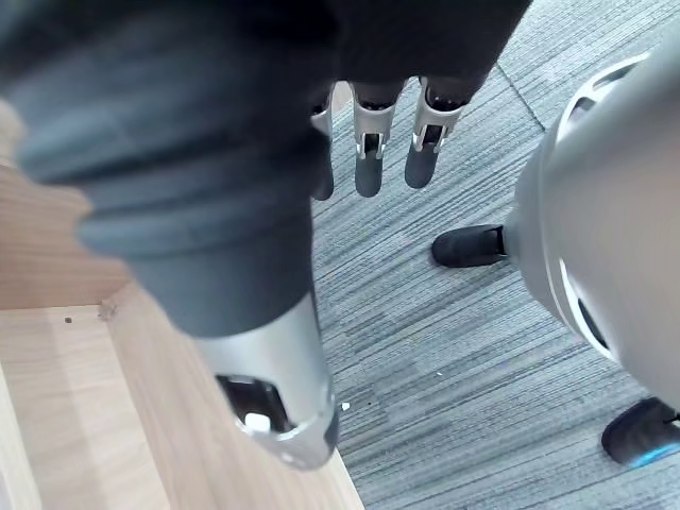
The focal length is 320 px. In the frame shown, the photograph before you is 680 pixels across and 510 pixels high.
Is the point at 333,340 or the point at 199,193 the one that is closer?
the point at 199,193

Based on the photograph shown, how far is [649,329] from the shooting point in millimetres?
150

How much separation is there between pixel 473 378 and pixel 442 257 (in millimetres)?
215

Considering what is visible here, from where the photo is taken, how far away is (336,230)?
65.2cm

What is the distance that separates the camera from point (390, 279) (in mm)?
611

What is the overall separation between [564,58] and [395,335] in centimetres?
55.0

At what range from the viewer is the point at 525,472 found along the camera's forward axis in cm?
52.2

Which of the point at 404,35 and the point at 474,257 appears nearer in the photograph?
the point at 404,35

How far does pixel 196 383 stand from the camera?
65.0 cm

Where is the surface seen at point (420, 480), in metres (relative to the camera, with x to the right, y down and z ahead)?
(0.161, 0.382, 0.573)

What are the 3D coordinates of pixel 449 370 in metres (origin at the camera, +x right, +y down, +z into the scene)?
(0.212, 0.184, 0.568)

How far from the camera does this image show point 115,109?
0.124 feet

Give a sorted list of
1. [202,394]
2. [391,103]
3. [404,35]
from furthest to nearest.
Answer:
[202,394]
[391,103]
[404,35]

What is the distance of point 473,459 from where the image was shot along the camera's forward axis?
0.548 metres

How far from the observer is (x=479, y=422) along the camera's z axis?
54.9 cm

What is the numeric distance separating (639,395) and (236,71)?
0.689 m

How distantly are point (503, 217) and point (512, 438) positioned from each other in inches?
14.51

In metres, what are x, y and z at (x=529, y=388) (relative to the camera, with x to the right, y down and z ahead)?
(0.327, 0.201, 0.528)

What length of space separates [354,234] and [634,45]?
546 mm

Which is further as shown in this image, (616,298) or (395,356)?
(395,356)

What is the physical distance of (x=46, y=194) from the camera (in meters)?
0.401

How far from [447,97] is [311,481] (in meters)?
0.635

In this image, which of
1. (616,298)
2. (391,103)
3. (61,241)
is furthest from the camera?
(61,241)
